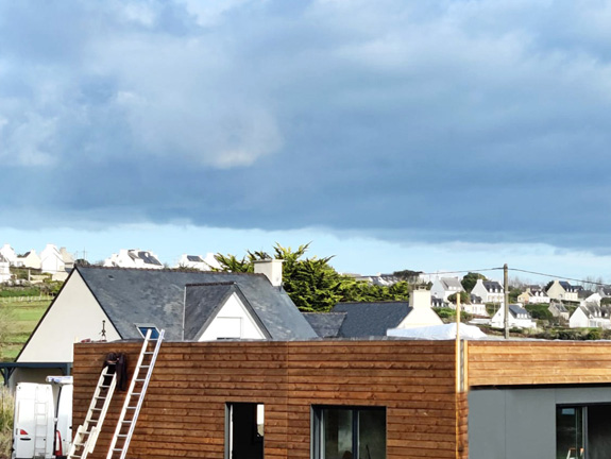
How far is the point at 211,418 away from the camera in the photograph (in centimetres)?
1919

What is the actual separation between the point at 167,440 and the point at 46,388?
10.1 meters

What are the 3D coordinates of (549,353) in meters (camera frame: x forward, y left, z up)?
(17.63, -3.97, -2.01)

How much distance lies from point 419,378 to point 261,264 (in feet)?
90.1

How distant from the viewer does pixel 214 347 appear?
1936 cm

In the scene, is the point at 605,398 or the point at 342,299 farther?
the point at 342,299

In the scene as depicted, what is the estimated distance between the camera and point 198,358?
19.5 metres

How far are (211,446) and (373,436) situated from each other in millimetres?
3213

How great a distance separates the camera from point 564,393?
59.2 feet

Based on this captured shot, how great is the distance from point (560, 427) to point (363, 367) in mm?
3589

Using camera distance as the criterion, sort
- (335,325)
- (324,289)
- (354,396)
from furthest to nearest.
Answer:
(324,289)
(335,325)
(354,396)

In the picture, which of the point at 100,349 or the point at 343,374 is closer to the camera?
the point at 343,374

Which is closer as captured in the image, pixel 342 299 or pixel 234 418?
pixel 234 418

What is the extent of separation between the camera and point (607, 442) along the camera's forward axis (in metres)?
18.8

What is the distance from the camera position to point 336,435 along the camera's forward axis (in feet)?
58.6

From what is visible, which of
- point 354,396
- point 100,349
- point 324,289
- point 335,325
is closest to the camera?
point 354,396

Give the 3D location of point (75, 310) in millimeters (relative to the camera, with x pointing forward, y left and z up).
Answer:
(36844, 7637, -2714)

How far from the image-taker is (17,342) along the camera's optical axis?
201ft

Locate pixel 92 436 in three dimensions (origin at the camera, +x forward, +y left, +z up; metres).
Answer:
(20.09, 3.87, -3.77)

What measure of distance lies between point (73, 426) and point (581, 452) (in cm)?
977

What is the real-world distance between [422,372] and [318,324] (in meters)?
29.3

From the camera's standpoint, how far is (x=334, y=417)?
1796 centimetres

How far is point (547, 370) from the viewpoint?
1761 centimetres
